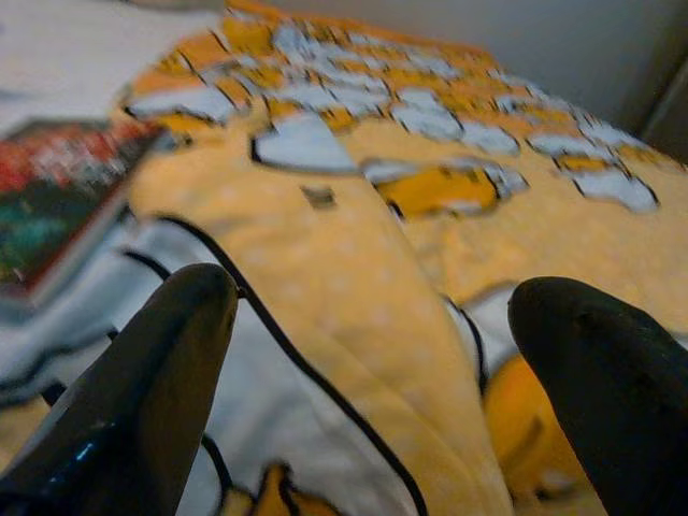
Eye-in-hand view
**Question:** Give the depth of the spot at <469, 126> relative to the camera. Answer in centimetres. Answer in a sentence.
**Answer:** From where the picture was taken, the spot at <469, 126> is about 66.0 centimetres away.

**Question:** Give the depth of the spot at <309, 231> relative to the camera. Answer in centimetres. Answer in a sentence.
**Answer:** From where the picture was taken, the spot at <309, 231> is about 27.8 centimetres away.

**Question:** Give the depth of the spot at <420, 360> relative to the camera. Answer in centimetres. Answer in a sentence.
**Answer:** From where the picture was taken, the spot at <420, 360> is about 25.3 centimetres away.

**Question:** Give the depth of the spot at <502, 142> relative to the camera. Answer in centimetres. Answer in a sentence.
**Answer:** From where the picture was taken, the spot at <502, 142> is about 61.7 centimetres away.

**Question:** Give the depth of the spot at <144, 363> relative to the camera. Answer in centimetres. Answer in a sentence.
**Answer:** From where the picture was taken, the spot at <144, 363> is about 6.3 centimetres away.

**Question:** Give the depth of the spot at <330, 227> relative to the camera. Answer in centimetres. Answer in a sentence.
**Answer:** From where the picture was taken, the spot at <330, 227> is about 28.4 centimetres away.

